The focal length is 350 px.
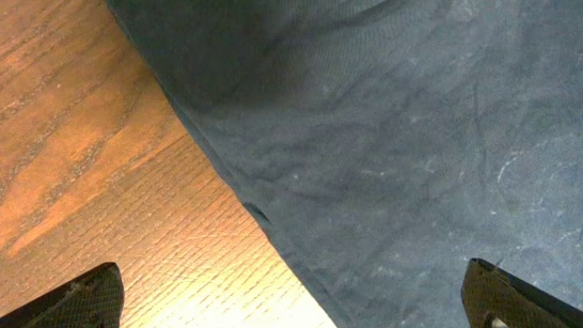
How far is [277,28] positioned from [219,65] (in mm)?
40

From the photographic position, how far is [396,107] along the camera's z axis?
0.688 feet

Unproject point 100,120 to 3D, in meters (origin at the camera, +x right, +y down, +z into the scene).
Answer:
(-0.106, -0.024, 0.190)

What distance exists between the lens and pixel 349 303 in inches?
8.39

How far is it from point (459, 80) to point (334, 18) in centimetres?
8.6

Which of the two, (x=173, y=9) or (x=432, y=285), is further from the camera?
(x=432, y=285)

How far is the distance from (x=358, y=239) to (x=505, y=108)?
0.12 m

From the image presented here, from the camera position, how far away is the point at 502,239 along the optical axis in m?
0.22

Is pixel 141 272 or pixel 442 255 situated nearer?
pixel 141 272

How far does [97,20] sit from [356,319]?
0.756 ft

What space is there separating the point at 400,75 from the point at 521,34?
0.277 ft

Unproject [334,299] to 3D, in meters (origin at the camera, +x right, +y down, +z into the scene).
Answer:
(0.027, 0.083, 0.212)

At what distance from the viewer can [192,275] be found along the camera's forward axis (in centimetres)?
20.0

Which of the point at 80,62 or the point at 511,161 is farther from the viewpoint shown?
the point at 511,161

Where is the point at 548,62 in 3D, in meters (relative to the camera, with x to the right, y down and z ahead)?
(0.164, -0.065, 0.220)

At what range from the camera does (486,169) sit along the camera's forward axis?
21.9 cm

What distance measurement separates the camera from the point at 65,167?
7.39 inches

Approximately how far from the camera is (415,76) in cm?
21.1

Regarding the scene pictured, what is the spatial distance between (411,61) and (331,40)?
51mm

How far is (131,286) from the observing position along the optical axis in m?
0.19

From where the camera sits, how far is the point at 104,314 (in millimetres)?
88
